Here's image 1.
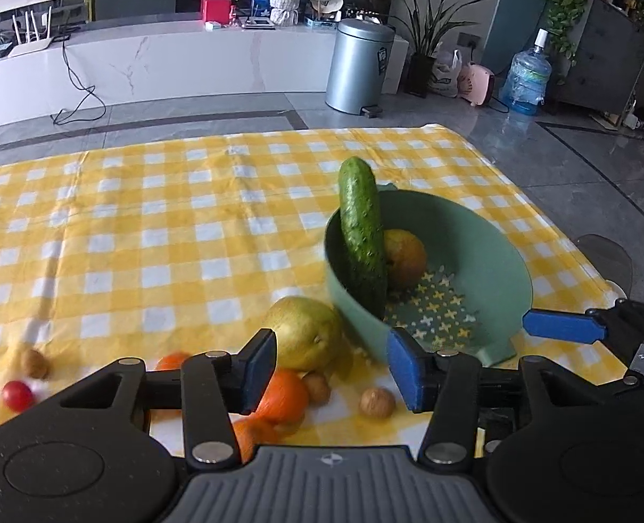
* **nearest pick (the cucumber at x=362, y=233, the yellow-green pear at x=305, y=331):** the yellow-green pear
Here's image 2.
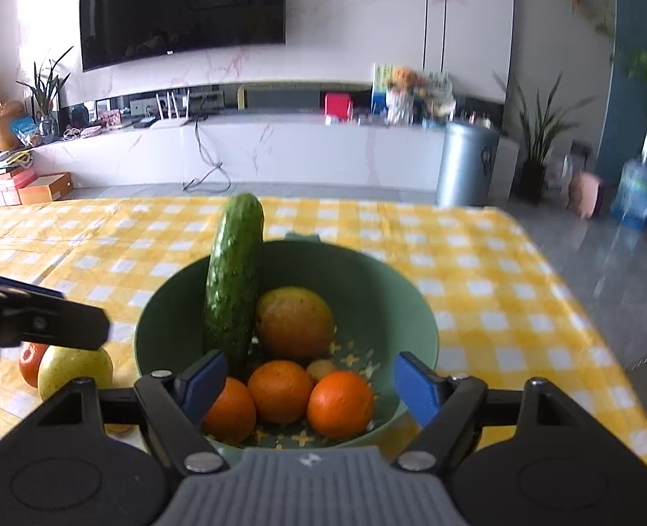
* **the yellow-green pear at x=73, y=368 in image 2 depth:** 20 centimetres
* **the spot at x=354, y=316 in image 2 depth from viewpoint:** 30 centimetres
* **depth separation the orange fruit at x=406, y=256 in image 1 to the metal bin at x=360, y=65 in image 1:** 114 centimetres
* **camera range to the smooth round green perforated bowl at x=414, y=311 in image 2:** 25 centimetres
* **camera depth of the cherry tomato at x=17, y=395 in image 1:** 24 centimetres
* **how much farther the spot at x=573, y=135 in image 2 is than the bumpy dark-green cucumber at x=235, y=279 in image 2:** 147 centimetres
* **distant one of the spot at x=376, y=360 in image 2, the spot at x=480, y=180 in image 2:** the spot at x=480, y=180 in image 2
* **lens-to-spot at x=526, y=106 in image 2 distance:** 160 centimetres
